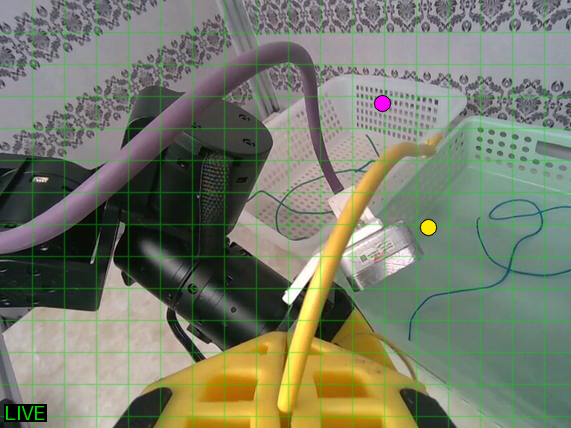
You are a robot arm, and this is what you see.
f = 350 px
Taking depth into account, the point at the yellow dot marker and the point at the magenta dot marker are 24.7 centimeters apart.
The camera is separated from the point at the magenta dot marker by 60.2 centimeters.
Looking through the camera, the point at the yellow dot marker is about 47.6 centimeters away.
